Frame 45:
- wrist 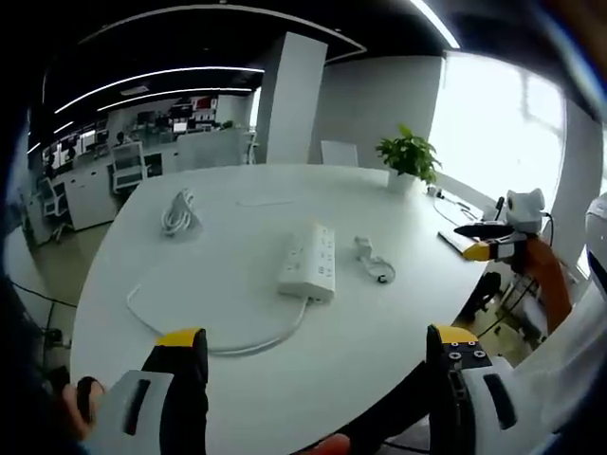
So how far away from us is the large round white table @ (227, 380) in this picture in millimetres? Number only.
176

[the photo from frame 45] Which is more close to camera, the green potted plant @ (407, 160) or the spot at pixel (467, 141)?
green potted plant @ (407, 160)

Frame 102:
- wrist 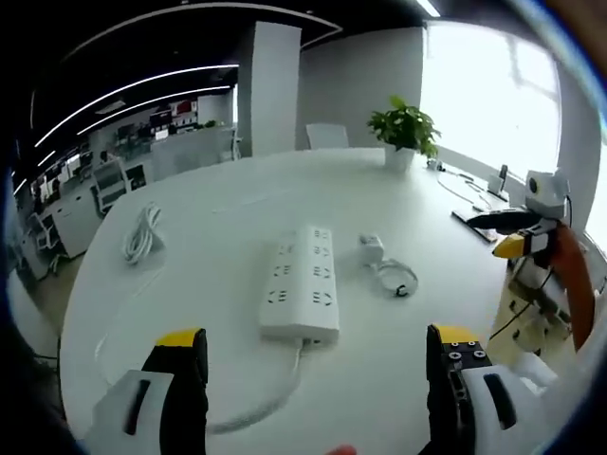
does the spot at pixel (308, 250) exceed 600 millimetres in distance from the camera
no

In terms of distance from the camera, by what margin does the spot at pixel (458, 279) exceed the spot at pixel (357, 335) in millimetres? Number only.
72

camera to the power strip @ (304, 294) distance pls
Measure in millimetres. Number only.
226

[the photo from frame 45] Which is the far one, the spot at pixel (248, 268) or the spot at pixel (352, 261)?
spot at pixel (352, 261)

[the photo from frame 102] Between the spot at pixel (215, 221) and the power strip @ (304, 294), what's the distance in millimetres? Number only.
308

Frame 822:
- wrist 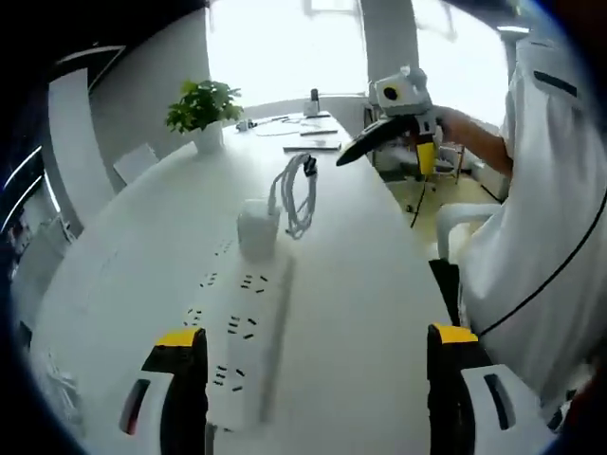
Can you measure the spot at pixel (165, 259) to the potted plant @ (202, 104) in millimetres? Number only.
696

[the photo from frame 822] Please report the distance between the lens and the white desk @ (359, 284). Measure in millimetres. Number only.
197

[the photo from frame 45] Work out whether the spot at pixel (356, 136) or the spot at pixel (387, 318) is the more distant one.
spot at pixel (356, 136)

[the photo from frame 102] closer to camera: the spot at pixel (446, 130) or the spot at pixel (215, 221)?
spot at pixel (215, 221)

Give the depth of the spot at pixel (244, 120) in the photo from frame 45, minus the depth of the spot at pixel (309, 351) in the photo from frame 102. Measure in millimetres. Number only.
4831

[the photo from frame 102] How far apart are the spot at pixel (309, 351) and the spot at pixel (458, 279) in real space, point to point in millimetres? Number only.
283

